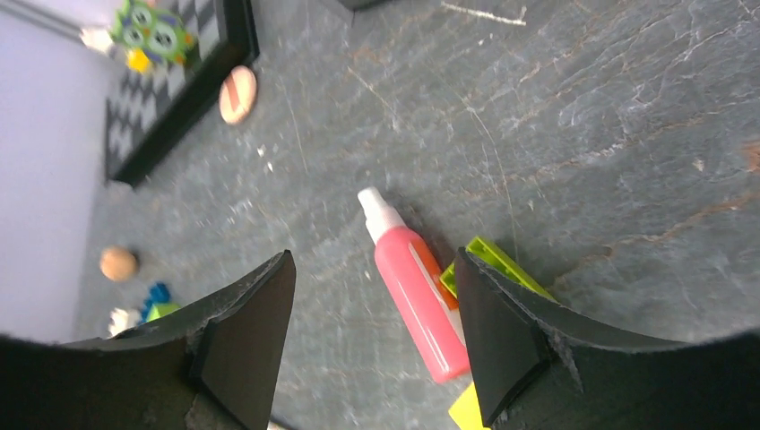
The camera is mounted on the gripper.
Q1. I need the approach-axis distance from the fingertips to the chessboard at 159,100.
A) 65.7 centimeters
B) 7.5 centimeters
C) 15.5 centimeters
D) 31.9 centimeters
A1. D)

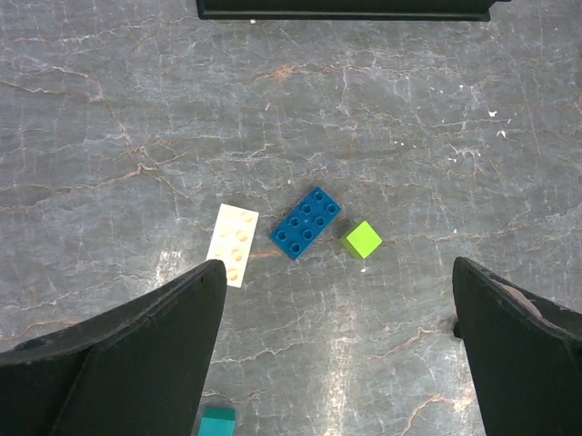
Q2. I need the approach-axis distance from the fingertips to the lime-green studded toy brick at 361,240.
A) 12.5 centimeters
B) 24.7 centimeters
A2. A)

